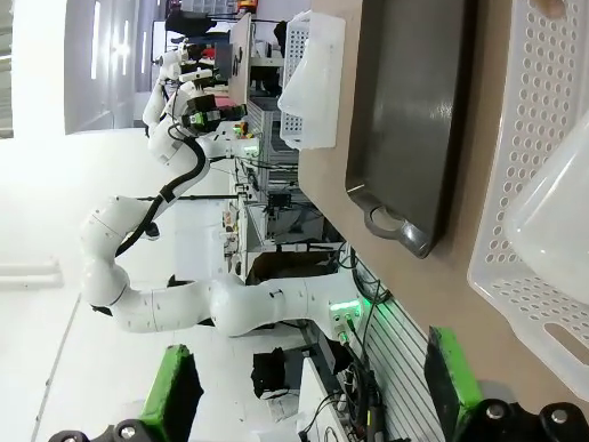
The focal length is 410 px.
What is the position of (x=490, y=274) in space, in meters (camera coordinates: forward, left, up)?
(0.310, -0.159, -0.042)

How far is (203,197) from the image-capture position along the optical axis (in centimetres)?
367.7

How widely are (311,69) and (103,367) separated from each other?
290.5cm

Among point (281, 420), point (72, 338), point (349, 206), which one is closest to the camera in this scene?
point (349, 206)

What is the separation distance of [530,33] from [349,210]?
56.2 cm

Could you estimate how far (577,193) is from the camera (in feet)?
0.687

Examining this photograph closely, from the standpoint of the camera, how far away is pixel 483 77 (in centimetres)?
39.6

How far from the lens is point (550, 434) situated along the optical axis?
93mm

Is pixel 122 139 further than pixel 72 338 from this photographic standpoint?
Yes

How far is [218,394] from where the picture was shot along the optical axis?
9.318ft

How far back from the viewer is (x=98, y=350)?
9.738 feet

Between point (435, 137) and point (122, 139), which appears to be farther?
point (122, 139)

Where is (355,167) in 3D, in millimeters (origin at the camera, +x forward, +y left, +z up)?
(697, -103, 92)

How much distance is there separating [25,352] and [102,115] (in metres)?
2.481

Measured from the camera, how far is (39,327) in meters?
3.046

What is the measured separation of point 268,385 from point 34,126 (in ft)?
9.991

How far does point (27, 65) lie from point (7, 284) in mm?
2132

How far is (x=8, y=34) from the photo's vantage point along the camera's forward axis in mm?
3183

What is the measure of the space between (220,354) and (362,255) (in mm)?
2801

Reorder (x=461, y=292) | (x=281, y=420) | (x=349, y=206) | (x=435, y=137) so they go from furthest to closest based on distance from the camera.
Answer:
(x=281, y=420) > (x=349, y=206) > (x=435, y=137) > (x=461, y=292)

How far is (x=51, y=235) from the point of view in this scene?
3.502 m

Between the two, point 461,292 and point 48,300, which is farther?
point 48,300

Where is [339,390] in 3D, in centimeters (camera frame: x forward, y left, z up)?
(115.8, -13.4, -50.1)
